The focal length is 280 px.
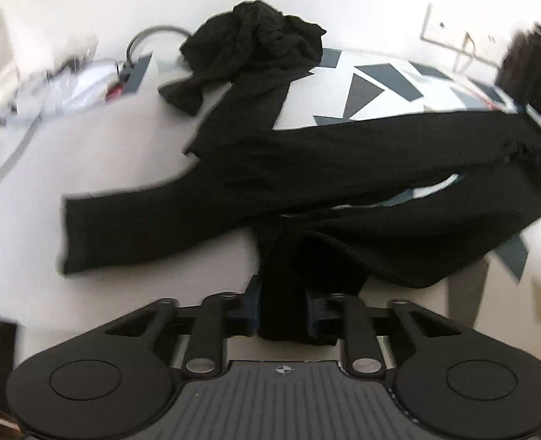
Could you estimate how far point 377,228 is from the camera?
0.618 feet

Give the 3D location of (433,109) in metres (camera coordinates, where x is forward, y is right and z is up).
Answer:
(0.364, 0.251, 0.171)

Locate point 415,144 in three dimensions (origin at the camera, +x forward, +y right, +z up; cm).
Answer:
(28.0, 16.2, 8.4)

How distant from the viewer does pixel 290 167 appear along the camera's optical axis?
244mm

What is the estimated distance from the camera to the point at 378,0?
15.93 inches

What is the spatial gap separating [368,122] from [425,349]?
29.1cm

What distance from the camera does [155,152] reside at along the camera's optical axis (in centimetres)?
26.7

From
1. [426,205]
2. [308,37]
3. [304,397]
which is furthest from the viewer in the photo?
[308,37]

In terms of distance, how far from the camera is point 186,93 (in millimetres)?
310

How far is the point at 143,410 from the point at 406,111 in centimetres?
41.8

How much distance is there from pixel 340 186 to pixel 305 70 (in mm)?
244

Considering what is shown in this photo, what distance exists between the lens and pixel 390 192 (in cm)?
23.6

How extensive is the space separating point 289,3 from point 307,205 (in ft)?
1.436

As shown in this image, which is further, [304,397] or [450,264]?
[450,264]

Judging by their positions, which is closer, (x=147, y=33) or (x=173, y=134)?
(x=173, y=134)

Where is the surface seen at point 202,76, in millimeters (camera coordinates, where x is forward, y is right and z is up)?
(329, -90, 186)

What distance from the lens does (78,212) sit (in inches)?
7.94

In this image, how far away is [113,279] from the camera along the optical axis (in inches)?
6.99

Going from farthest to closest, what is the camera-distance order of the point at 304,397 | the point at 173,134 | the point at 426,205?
the point at 173,134 → the point at 426,205 → the point at 304,397

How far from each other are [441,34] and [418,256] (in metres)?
0.578

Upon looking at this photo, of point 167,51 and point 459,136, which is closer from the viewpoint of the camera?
point 459,136

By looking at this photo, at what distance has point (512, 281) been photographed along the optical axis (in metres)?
0.189

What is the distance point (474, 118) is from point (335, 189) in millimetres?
309
